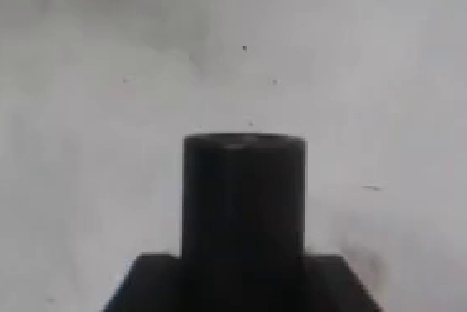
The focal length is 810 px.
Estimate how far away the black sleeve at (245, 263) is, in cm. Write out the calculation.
Real span ≈ 1.7 cm
Endpoints: (181, 263), (303, 263)
Apparent span = 303 - 181 = 122 px
Distance = focal length * real span / apparent span = 810 * 1.7 / 122 = 11.3 cm
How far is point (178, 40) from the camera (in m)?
0.256
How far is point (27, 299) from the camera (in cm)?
23.5
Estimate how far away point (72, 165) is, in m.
0.244
